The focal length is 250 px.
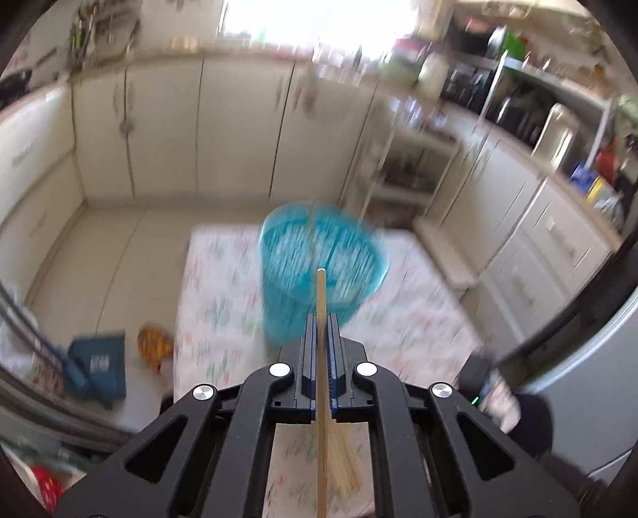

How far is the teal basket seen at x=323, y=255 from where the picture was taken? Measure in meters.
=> Around 0.321m.
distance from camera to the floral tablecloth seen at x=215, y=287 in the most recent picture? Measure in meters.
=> 0.359m from the camera.
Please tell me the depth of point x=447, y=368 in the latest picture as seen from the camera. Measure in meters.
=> It's 0.342m away.
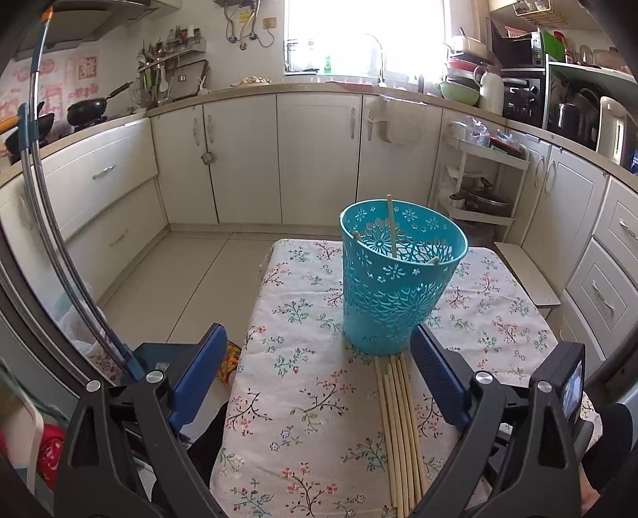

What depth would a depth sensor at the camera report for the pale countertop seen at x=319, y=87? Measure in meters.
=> The camera is 0.852m from the pale countertop seen at x=319, y=87.
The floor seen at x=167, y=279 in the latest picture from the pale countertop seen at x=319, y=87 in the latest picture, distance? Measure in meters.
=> 1.110m or so.
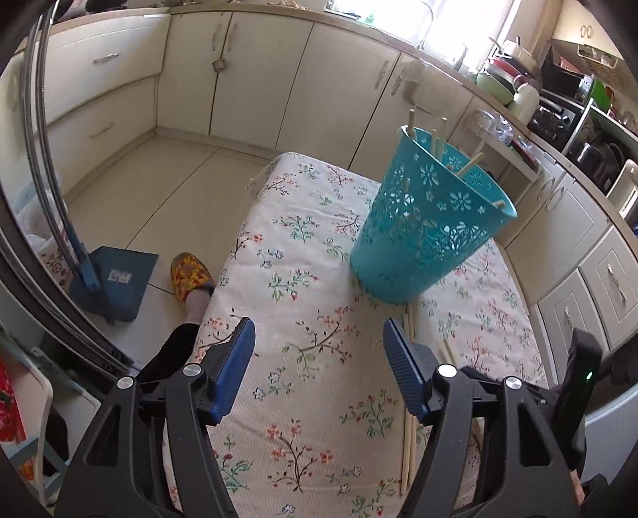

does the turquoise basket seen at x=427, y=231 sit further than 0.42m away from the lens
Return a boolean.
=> False
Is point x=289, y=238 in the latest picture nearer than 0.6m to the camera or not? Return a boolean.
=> True
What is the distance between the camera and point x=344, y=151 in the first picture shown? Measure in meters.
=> 1.078m from the camera.
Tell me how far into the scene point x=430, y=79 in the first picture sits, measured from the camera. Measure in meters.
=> Roughly 0.885m.
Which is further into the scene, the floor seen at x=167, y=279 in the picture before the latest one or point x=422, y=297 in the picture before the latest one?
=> The floor seen at x=167, y=279 in the picture before the latest one is more distant.
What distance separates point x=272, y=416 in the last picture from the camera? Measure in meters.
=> The camera is 0.152m from point x=272, y=416 in the last picture.
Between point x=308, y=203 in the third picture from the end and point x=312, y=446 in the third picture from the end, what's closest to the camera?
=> Point x=312, y=446 in the third picture from the end sits closer.
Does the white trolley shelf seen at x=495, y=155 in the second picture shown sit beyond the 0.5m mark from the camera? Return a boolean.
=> True
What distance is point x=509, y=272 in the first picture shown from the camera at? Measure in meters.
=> Point x=509, y=272 in the first picture shown sits about 0.683m away.
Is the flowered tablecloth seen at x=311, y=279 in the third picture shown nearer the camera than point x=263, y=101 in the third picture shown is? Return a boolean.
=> True
